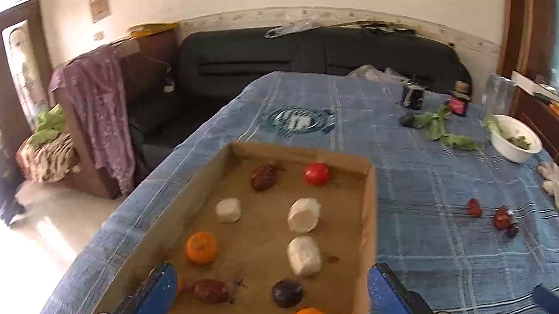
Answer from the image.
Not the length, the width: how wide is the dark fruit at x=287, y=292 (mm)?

26 mm

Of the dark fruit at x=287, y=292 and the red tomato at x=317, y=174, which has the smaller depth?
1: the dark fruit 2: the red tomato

1

